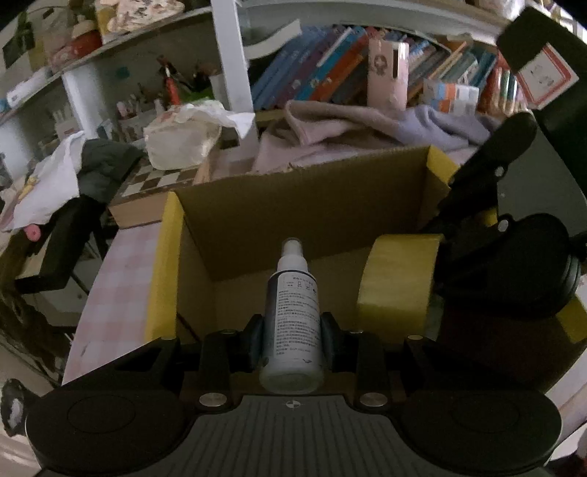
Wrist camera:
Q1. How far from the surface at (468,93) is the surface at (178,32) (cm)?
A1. 77.4

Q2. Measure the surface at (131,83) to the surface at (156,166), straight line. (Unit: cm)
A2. 53.8

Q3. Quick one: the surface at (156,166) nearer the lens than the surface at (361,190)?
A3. No

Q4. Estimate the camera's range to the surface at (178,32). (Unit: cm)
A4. 51.5

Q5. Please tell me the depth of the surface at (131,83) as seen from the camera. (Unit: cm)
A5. 60.7

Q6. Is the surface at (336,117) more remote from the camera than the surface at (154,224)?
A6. Yes

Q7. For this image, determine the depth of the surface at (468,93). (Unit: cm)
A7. 47.5

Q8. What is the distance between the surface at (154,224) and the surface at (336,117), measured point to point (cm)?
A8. 35.7

